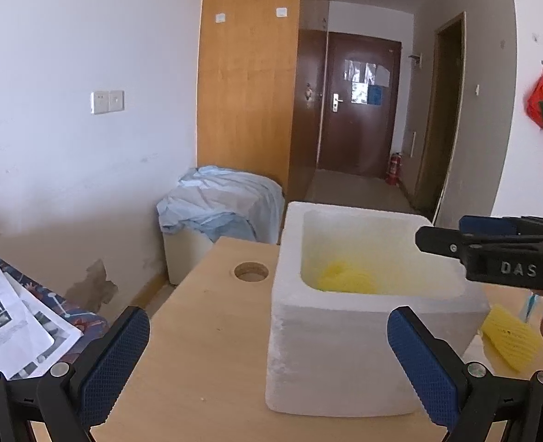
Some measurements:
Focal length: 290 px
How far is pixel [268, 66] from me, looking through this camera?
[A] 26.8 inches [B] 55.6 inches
[B] 55.6 inches
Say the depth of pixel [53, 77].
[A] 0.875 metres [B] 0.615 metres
[B] 0.615 metres
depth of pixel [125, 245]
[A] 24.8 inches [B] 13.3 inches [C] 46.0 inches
[C] 46.0 inches
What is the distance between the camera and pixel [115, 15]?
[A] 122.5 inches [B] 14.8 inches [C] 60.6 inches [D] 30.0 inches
[D] 30.0 inches
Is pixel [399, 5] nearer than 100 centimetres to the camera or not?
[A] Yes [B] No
[B] No
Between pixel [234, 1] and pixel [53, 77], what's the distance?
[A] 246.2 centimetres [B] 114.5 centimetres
[B] 114.5 centimetres
